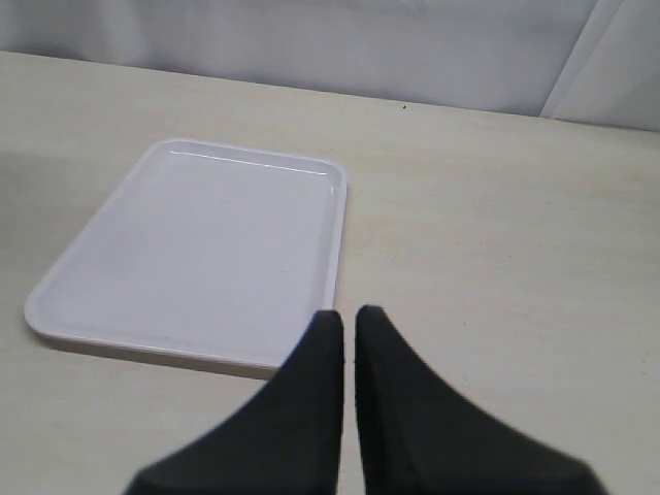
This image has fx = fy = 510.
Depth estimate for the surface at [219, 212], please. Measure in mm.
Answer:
~449 millimeters
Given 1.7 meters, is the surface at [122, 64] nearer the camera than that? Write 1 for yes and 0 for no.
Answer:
1
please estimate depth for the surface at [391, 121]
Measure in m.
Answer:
~0.644 meters
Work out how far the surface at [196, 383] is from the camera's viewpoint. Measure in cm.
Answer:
~31.4 centimeters
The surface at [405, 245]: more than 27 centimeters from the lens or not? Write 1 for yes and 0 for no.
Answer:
1
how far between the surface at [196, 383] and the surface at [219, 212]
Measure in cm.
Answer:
~17.4 centimeters
